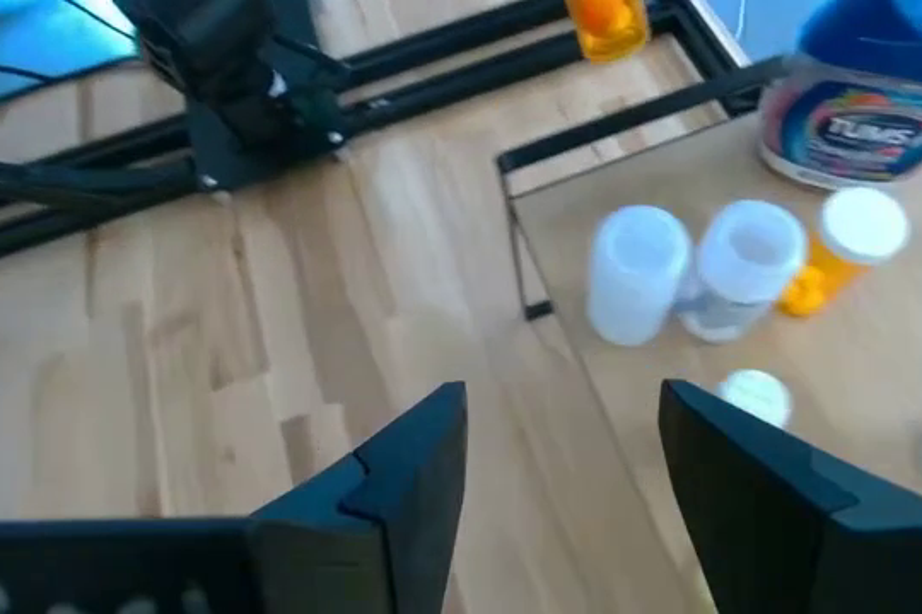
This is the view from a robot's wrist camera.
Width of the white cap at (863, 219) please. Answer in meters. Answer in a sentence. The width across the white cap at (863, 219) works out to 0.028 m.
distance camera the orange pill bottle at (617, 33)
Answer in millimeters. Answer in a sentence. From where the picture was taken, the orange pill bottle at (617, 33) is about 177 mm away.
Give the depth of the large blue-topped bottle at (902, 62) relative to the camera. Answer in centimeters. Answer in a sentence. From where the picture was taken, the large blue-topped bottle at (902, 62) is about 18.5 cm away.
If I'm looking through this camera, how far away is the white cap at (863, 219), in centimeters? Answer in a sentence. The camera sees the white cap at (863, 219) at a depth of 18.1 cm.
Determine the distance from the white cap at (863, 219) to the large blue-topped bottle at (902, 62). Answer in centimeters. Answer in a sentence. The white cap at (863, 219) and the large blue-topped bottle at (902, 62) are 5.6 cm apart.
